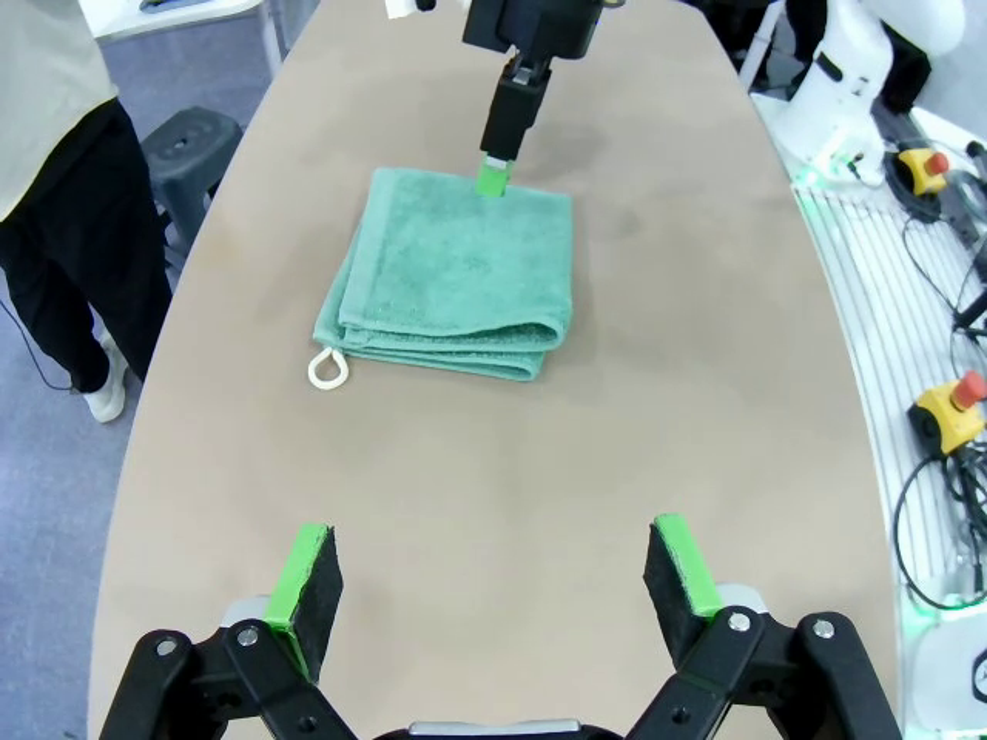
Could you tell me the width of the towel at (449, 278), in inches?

About 6.9 in.

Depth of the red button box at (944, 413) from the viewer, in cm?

It's roughly 50.8 cm from the lens.

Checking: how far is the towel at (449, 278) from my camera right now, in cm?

Roughly 43.3 cm.

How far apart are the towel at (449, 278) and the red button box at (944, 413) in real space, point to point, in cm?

roughly 58.9 cm

